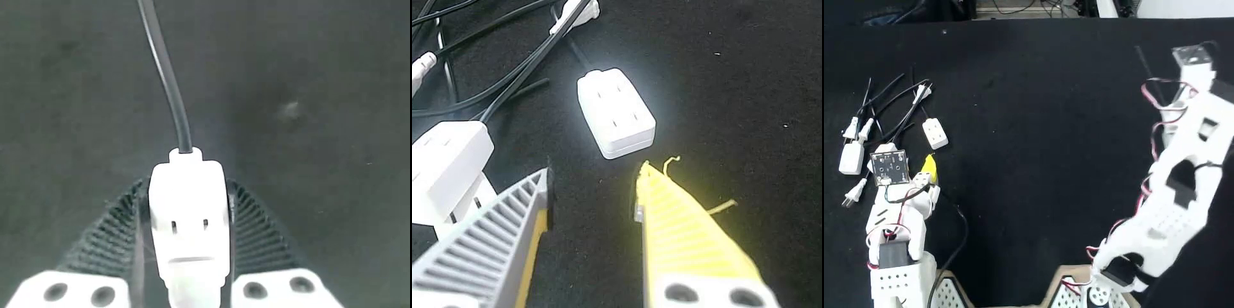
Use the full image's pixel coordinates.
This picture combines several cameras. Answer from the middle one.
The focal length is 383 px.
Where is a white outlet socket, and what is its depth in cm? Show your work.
Position in the image: (617, 112)
Opposite edges: (596, 70), (635, 151)
Size in pixels = sqrt((635 - 596)^2 + (151 - 70)^2) = 90 px
Physical size: about 5.3 cm
Distance from the camera = focal length * physical size / size in pixels = 383 * 5.3 / 90 = 22.6 cm
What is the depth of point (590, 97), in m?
0.21
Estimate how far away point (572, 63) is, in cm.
25.6
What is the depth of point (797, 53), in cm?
26.6
